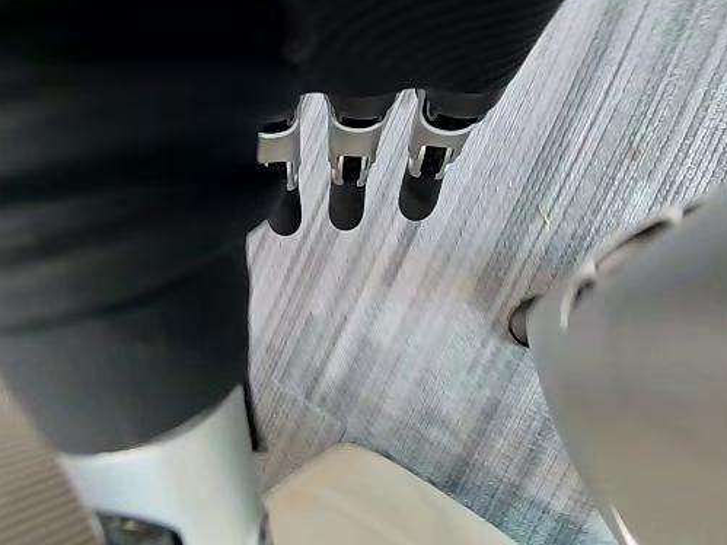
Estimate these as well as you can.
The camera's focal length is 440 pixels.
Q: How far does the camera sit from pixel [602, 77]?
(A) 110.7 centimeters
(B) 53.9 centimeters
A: B
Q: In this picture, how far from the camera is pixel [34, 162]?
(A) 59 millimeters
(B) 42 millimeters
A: B
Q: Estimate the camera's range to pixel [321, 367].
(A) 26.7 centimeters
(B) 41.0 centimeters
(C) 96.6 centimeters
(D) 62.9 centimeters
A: D
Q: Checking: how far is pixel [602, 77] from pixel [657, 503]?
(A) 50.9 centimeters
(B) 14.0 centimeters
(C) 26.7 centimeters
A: A
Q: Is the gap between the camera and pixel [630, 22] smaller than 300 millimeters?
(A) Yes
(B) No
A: B
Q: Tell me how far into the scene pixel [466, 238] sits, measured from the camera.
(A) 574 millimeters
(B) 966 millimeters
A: A
